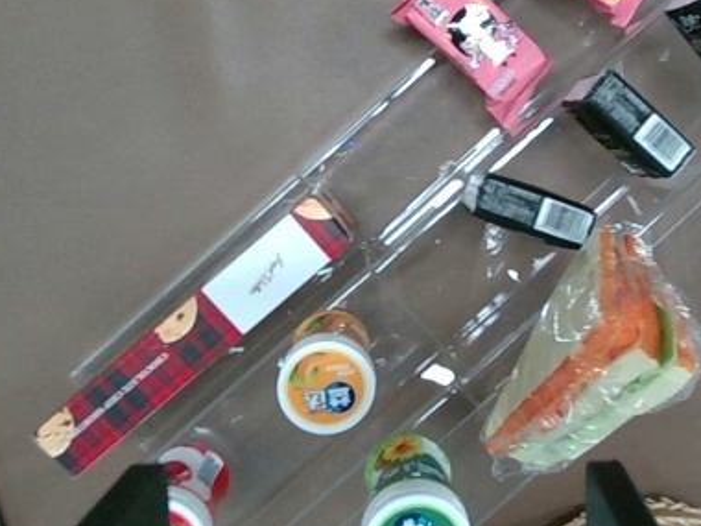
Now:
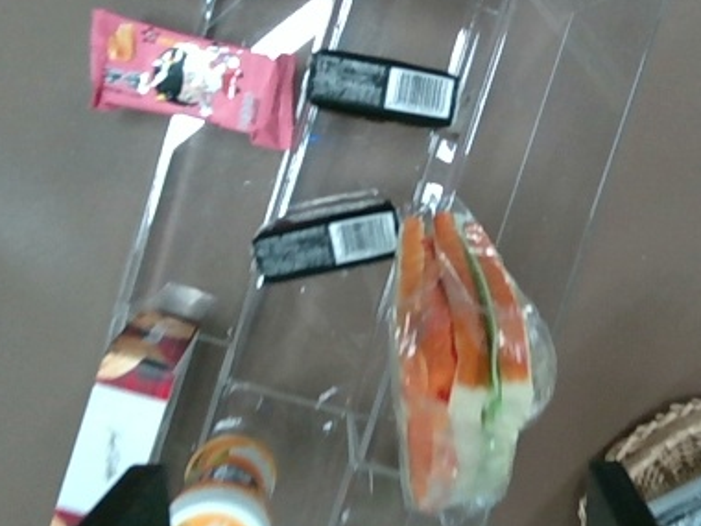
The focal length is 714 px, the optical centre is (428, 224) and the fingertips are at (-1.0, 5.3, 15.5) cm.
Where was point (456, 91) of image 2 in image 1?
[687, 156]
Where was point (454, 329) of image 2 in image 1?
[643, 312]
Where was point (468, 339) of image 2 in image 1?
[652, 324]
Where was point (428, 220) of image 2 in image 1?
[618, 235]
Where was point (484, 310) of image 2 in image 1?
[664, 310]
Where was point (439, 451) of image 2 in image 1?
[560, 400]
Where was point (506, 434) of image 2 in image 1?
[620, 415]
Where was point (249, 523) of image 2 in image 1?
[367, 380]
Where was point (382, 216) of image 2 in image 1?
[585, 214]
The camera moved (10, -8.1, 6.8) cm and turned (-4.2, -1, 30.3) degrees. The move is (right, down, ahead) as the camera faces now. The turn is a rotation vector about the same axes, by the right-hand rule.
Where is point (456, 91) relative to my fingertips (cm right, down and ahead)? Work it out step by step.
In image 1: (687, 156)
Lens distortion: small
Without the rotation = (687, 156) rotated by (4.2, 1, -30.3) degrees = (620, -23)
Shift in x = 620 - 456 = 164 px
Pixels from centre = 620 - 428 = 192 px
Depth = (focal length * move right - pixels from centre * move ahead) / shift = (714 * 10 - 192 * 6.8) / 164 = (7140 - 1305.6) / 164 = 5834.4 / 164 = 35.6 cm
Right of the camera = (x - centre x) * depth / focal length = (456 - 428) * 35.6 / 714 = 1.4 cm
Down from the camera = (y - centre y) * depth / focal length = (91 - 224) * 35.6 / 714 = -6.6 cm
From the fingertips = (right, down, depth) - fingertips = (1.4, -6.6, 35.6) - (-1.0, 5.3, 15.5) = (2.4, -11.9, 20.1) cm
If I closed now, would that point be between the fingertips? no
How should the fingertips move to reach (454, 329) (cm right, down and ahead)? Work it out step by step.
In image 1: (643, 312)
Lens distortion: small
Without the rotation = (643, 312) rotated by (4.2, 1, -30.3) degrees = (658, 138)
Shift in x = 658 - 454 = 204 px
Pixels from centre = 658 - 428 = 230 px
Depth = (focal length * move right - pixels from centre * move ahead) / shift = (714 * 10 - 230 * 6.8) / 204 = (7140 - 1564) / 204 = 5576 / 204 = 27.3 cm
Right of the camera = (x - centre x) * depth / focal length = (454 - 428) * 27.3 / 714 = 1.0 cm
Down from the camera = (y - centre y) * depth / focal length = (329 - 224) * 27.3 / 714 = 4.0 cm
From the fingertips = (right, down, depth) - fingertips = (1.0, 4.0, 27.3) - (-1.0, 5.3, 15.5) = (2.0, -1.3, 11.8) cm
If I closed now, would that point be between the fingertips? no
